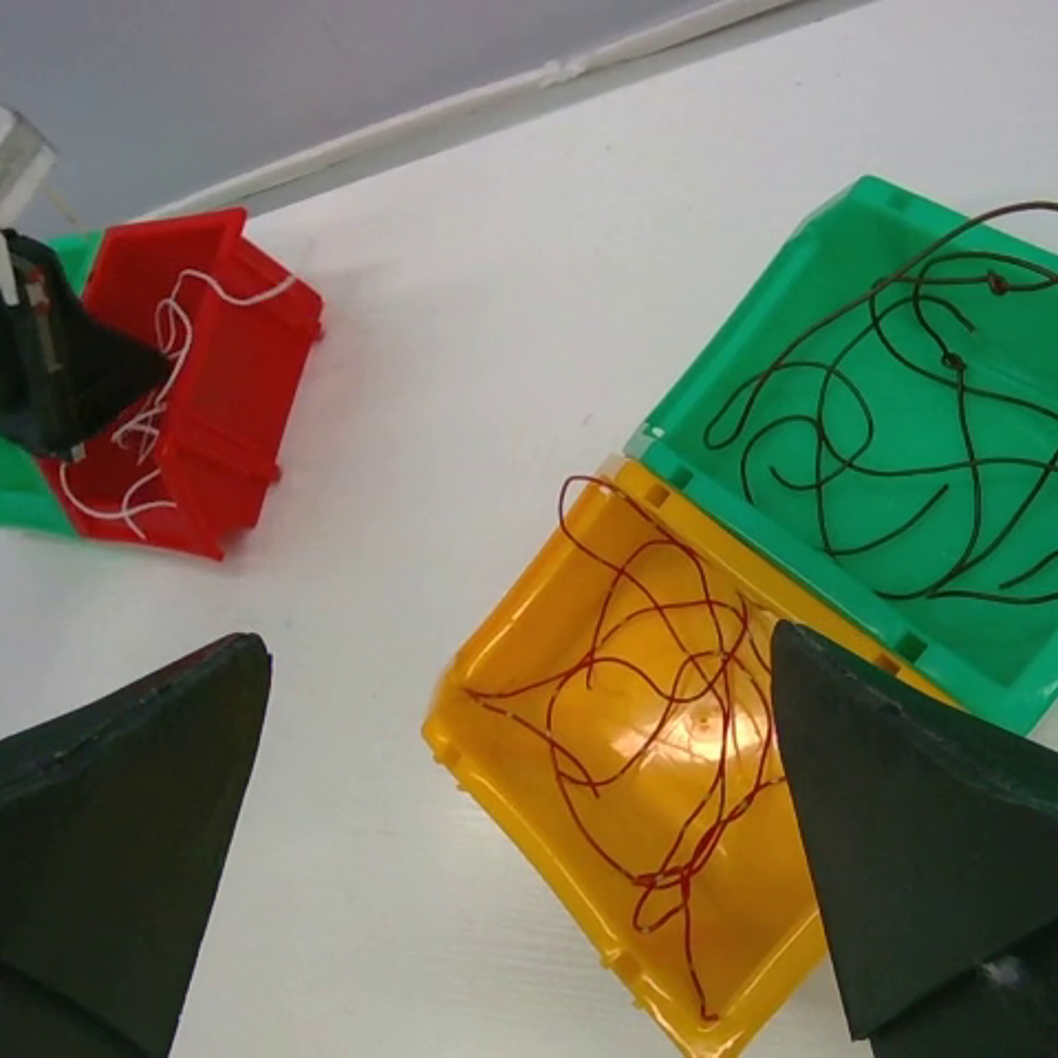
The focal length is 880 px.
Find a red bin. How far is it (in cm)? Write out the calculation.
Location: (206, 472)
Edges: (142, 542), (229, 209)
Size in the image = sqrt((229 - 142)^2 + (542 - 209)^2) = 344 px
True size: about 18.5 cm
Depth = focal length * true size / size in the image = 880 * 18.5 / 344 = 47.3 cm
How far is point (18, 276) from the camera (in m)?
0.359
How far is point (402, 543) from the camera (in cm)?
43.4
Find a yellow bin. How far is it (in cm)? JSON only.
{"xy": [759, 975], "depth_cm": 22.9}
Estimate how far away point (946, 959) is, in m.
0.084
